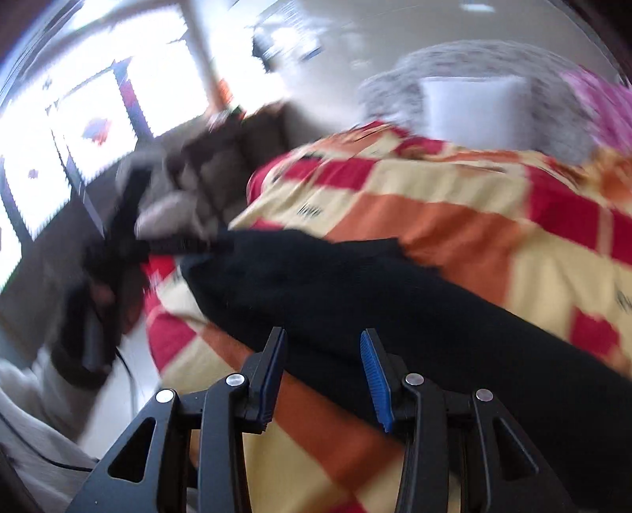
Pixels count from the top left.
Prompt: Is the point at column 355, row 225 located more distant from the camera compared to the point at column 325, row 70? Reply YES or NO.
Response: NO

Prompt: What's the depth to the point at column 404, row 339 (m)?
Response: The distance between the lens and the point at column 404, row 339 is 0.164 m.

Prompt: does the camera sit more than 1.1 m from the point at column 192, row 90
Reply YES or NO.
Response: YES

Prompt: Which is closest to the camera between the point at column 121, row 213 and the point at column 296, row 183?
Response: Weighing the point at column 121, row 213 against the point at column 296, row 183 for camera distance, the nearer is the point at column 121, row 213.

